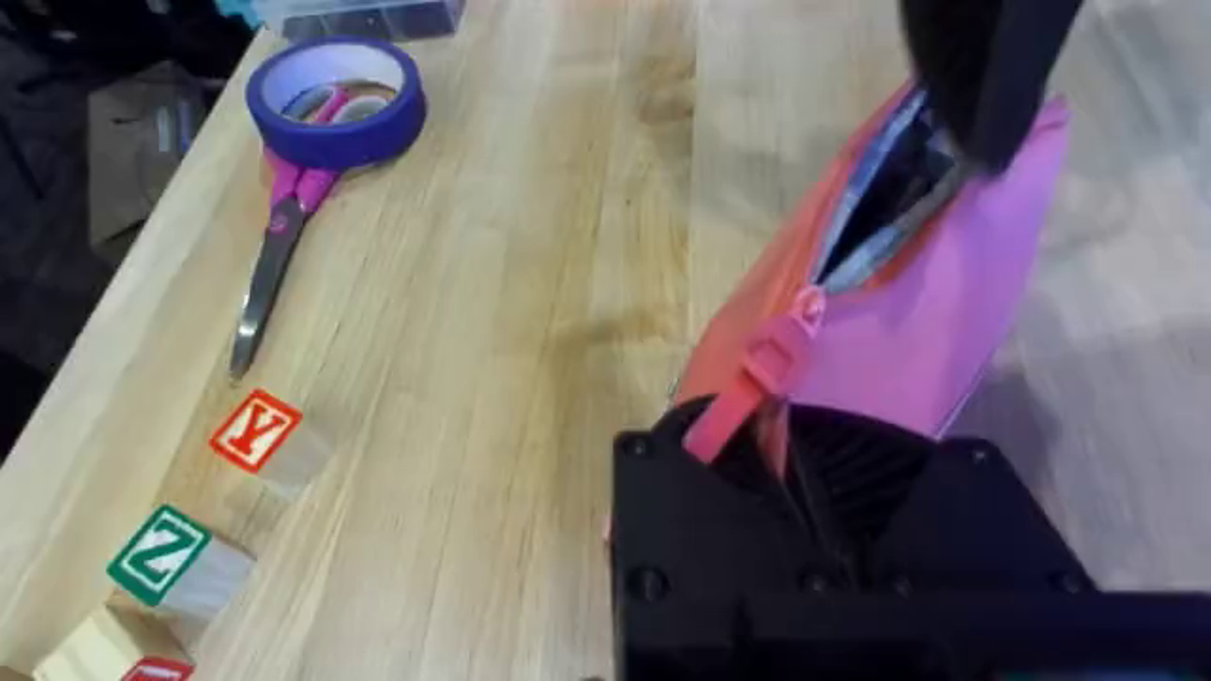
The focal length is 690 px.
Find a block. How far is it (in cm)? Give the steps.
Pixel: (182, 570)
Endpoints: (132, 537), (226, 600)
Size in pixels = √((226 − 132)² + (600 − 537)²) = 113 px
Physical size ≈ 4.2 cm
Depth = focal length × physical size / size in pixels = 690 × 4.2 / 113 = 25.6 cm
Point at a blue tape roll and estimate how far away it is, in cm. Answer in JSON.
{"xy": [322, 63], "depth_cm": 42.4}
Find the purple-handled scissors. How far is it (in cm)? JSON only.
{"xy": [299, 182], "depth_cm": 38.8}
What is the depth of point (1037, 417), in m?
0.270
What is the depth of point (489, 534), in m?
0.275
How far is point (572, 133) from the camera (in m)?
0.396
